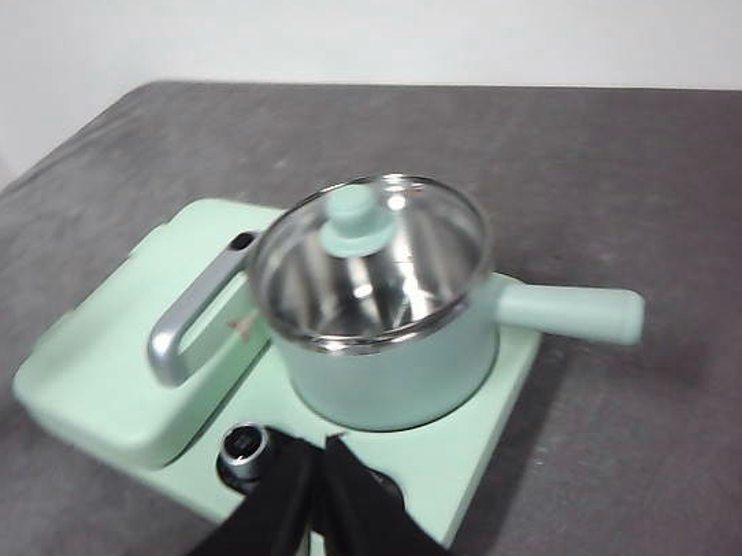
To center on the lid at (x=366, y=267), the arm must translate right.
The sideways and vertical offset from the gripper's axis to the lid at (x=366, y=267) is 0.034 m to the right and 0.051 m down.
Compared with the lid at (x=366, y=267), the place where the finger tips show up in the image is lower.
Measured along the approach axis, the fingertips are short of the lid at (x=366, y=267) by 0.291 m.
